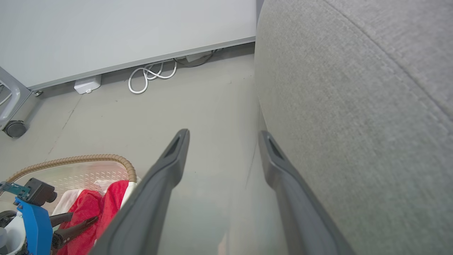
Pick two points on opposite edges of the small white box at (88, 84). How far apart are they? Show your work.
Actual span ≈ 9.9 cm
Edge pixels: (74, 88), (100, 82)
Span in the image = √((100 − 74)² + (88 − 82)²) = 27 px
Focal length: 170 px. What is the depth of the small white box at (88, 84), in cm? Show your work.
Distance = focal length × actual span ÷ span in the image = 170 × 9.9 ÷ 27 = 62.3 cm
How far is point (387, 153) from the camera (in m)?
0.09
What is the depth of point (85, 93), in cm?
69.0
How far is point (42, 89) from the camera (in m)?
0.76
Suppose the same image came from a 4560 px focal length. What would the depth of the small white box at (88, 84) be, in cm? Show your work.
Distance = focal length × actual span ÷ span in the image = 4560 × 9.9 ÷ 27 = 1672.0 cm
